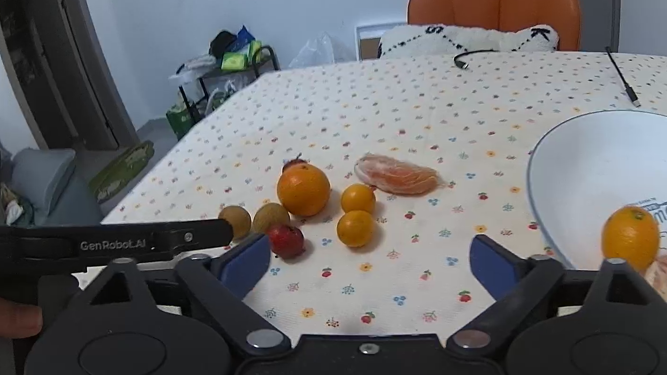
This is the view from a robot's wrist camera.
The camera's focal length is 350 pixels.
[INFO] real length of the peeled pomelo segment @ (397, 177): 7 cm
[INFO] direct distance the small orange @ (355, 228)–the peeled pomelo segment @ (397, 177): 6 cm
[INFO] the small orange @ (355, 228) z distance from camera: 23 cm
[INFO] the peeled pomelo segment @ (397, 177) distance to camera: 26 cm
